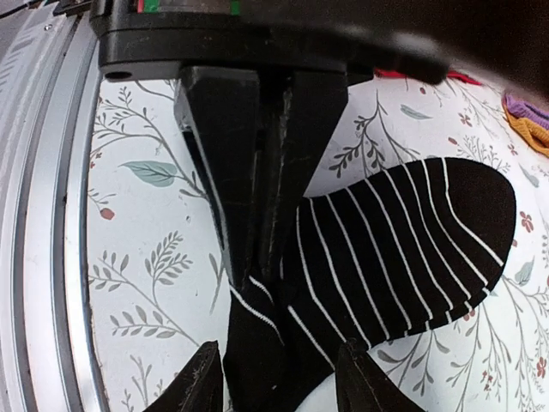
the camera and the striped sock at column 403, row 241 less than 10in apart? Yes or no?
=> Yes.
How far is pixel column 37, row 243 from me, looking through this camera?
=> Approximately 4.6in.
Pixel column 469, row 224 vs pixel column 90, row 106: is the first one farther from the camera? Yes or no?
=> No.
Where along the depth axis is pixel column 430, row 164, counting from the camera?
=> Approximately 6.0in.
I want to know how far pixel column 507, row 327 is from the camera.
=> Approximately 4.9in.
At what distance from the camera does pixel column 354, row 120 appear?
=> Approximately 6.8in.
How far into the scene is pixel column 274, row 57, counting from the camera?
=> Approximately 2.8in.
